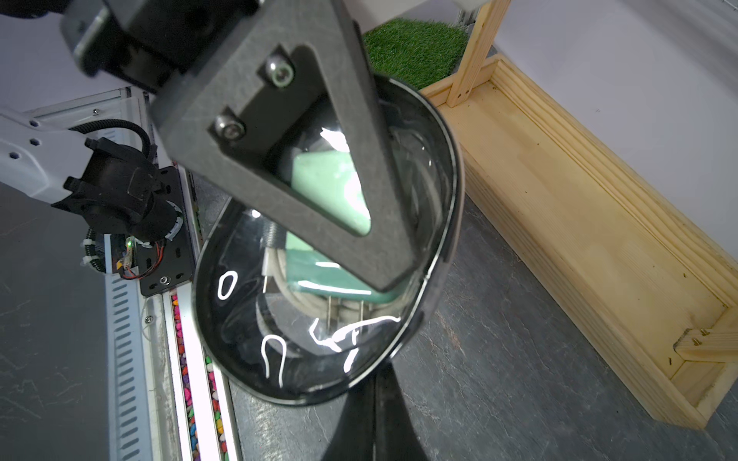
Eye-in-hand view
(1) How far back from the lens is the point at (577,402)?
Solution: 34.5cm
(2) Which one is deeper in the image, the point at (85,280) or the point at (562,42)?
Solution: the point at (562,42)
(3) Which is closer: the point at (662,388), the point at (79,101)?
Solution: the point at (662,388)
